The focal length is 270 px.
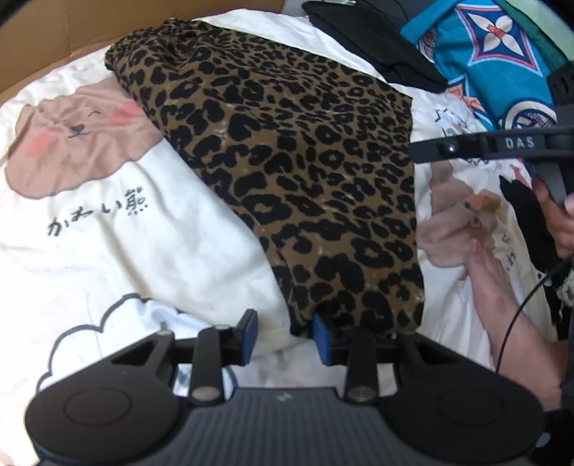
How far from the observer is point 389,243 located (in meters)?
0.194

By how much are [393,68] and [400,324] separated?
443mm

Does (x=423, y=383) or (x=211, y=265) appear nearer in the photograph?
(x=423, y=383)

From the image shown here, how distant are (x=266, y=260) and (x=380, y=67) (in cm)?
40.9

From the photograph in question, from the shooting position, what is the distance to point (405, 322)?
6.63 inches

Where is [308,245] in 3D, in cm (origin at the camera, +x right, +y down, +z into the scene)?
(1.6, -0.4, 17.4)

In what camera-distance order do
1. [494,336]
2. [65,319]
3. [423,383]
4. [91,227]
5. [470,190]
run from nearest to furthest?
[423,383] → [65,319] → [91,227] → [494,336] → [470,190]

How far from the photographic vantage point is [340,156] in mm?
239

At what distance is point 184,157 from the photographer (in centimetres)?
19.6

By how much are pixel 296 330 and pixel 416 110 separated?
388 millimetres

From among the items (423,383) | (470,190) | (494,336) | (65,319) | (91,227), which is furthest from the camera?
(470,190)

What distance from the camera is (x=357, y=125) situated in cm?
26.0

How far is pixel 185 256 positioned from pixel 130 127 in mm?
155

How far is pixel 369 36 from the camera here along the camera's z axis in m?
0.364

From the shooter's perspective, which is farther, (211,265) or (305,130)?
(305,130)

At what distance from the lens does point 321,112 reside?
0.267 m

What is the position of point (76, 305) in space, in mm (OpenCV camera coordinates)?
(-152, 39, 145)

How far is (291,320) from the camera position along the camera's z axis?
16.6cm

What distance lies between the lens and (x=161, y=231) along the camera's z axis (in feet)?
0.603

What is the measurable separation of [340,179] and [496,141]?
0.142 m

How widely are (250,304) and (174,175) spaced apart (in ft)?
0.416

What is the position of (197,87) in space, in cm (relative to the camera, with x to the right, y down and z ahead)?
(-7.8, -14.7, 19.2)
